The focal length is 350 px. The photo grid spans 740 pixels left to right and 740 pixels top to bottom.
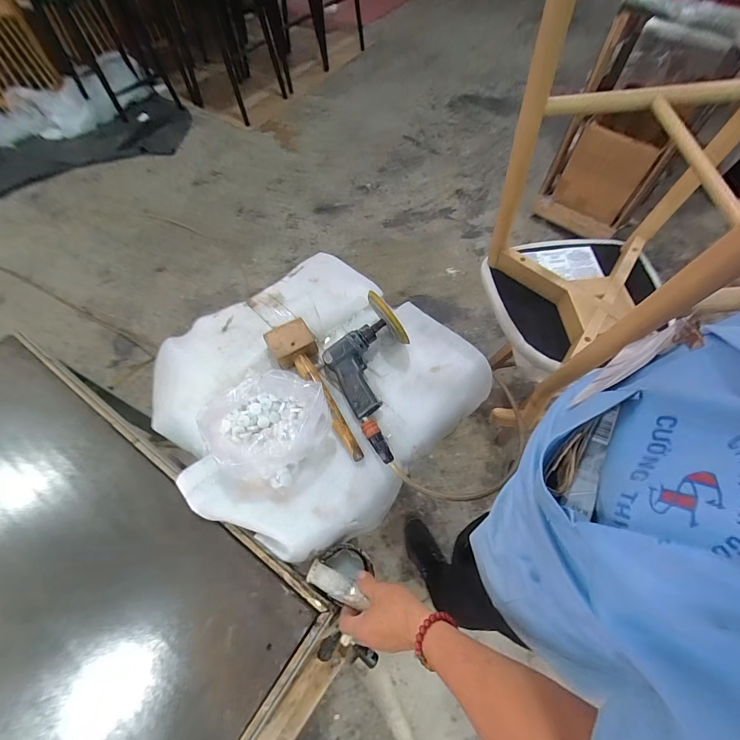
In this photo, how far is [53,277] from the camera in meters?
1.61

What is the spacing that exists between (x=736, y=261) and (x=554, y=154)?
174.1 centimetres

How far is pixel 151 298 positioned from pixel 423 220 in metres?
1.40

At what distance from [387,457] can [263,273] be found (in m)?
1.42

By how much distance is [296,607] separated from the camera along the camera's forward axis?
18.68 inches

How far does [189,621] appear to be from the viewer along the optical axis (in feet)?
1.54

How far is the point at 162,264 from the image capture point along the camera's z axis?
1677 mm

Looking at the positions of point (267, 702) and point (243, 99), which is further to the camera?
point (243, 99)

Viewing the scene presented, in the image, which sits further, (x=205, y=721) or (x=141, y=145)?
(x=141, y=145)

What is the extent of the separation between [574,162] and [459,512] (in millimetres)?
1648

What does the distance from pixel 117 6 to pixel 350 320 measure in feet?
7.48

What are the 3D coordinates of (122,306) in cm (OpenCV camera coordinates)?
(-111.2, -28.3, 158.3)

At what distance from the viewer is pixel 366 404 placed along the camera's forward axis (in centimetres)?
58.4

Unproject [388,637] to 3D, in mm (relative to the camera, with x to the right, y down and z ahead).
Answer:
(22, 324, 426)

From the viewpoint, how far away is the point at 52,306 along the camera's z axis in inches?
61.71

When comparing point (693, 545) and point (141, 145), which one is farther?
point (141, 145)

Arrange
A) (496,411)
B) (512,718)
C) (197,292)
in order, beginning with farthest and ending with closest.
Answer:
1. (197,292)
2. (496,411)
3. (512,718)

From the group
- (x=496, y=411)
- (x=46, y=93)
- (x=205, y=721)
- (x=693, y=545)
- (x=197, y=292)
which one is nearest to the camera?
(x=693, y=545)

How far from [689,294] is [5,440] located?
100.6 cm

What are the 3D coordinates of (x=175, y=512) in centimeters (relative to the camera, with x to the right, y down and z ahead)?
(-29.2, 21.4, 52.9)

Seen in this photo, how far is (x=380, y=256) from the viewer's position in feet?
5.72

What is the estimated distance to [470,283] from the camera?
5.487 ft

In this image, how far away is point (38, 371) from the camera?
650 mm
